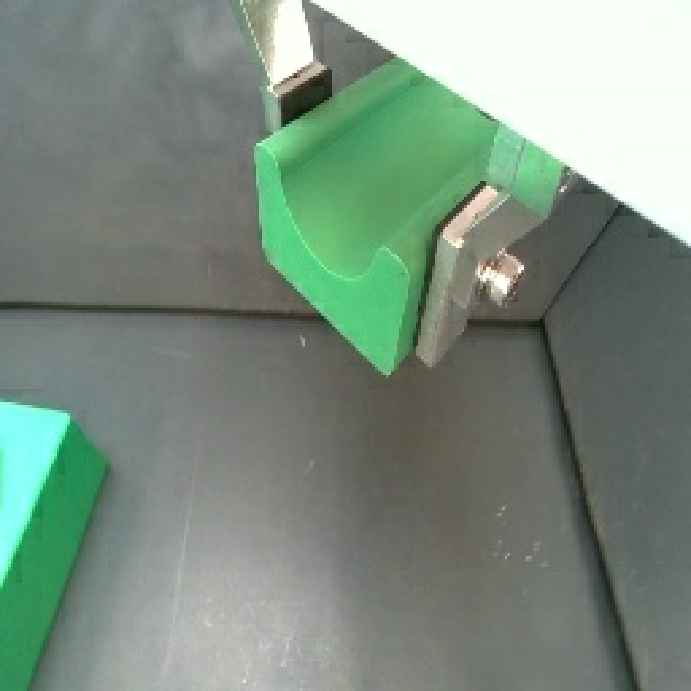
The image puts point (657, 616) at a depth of 8.7 inches.
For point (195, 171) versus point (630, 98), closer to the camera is point (630, 98).
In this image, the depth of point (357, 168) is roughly 5.8 inches.
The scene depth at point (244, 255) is 12.4 inches.
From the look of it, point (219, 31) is 11.3 inches from the camera.
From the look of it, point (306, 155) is 5.4 inches from the camera.
